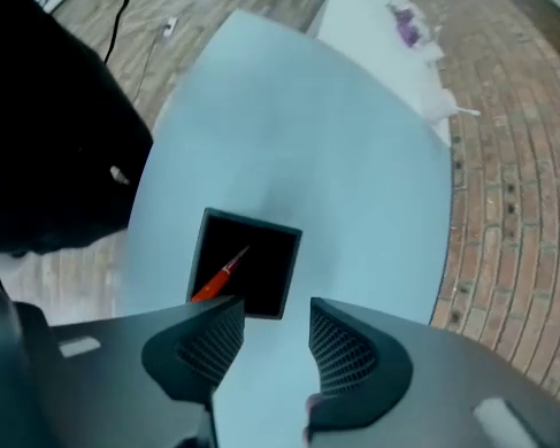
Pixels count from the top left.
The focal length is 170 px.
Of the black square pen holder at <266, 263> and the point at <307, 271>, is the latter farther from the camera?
Yep.
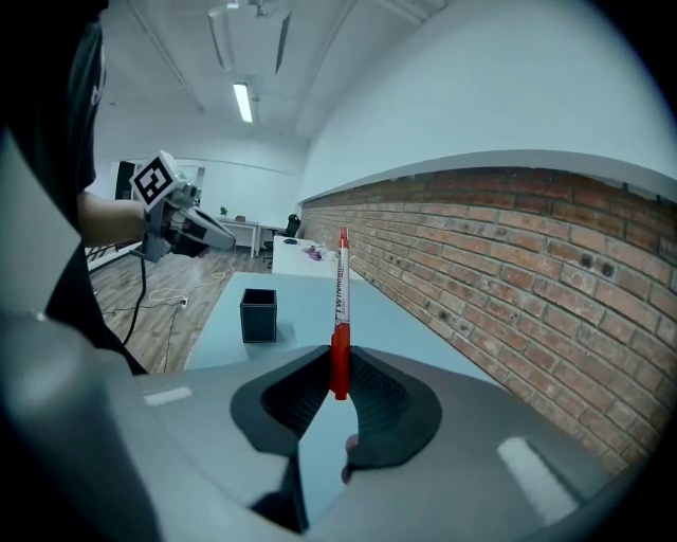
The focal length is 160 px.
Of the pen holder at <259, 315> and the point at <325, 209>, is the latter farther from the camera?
Yep.
